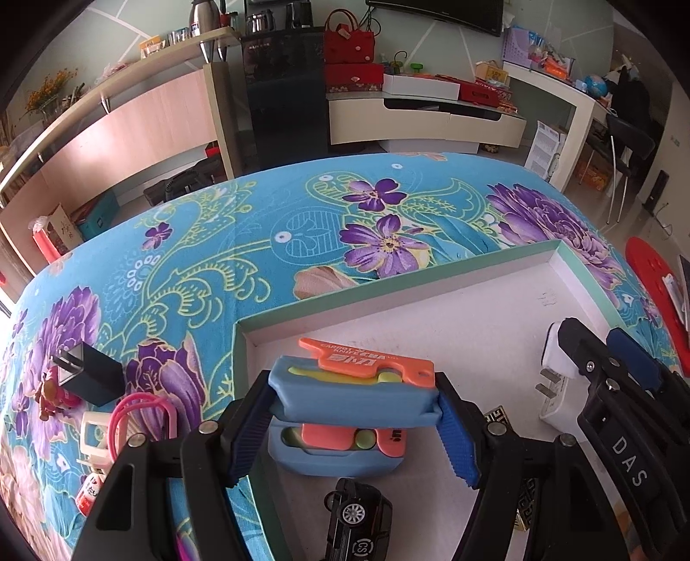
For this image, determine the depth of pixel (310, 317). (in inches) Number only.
6.5
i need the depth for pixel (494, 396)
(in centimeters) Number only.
14.4
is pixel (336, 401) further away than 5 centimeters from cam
Yes.
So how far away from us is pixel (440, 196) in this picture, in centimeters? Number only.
26.5
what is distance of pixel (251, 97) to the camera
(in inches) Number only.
30.2
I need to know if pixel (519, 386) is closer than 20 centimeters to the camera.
Yes.
